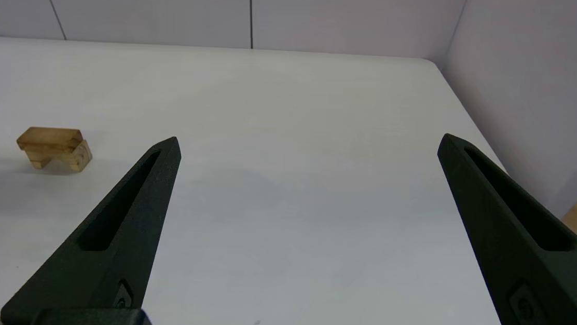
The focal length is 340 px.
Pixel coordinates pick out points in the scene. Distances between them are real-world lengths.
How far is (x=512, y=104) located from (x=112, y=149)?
1.737ft

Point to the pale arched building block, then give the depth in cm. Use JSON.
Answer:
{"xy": [62, 159], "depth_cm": 37.0}

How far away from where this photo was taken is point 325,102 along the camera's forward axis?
52.5 cm

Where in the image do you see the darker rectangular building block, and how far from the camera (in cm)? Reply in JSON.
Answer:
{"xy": [51, 137], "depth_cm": 36.1}

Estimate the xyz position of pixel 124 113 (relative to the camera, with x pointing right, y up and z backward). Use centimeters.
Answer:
(-24.0, 7.2, -48.1)

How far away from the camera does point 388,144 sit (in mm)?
444

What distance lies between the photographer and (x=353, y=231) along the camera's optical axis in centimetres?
33.1

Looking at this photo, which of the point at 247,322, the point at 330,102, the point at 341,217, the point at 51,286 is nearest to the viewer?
the point at 51,286

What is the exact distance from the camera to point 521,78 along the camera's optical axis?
1.454 feet

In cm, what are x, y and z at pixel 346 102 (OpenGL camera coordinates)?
(9.1, 9.5, -52.7)

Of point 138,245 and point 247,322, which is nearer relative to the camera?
point 138,245

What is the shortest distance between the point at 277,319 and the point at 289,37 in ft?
1.777

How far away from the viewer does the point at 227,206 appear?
35.0cm

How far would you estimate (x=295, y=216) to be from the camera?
343 mm

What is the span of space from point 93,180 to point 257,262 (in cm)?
21.7

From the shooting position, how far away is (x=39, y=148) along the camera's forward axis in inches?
14.16

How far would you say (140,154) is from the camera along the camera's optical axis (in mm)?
409

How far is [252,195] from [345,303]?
0.482 feet

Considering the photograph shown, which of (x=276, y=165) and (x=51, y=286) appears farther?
(x=276, y=165)
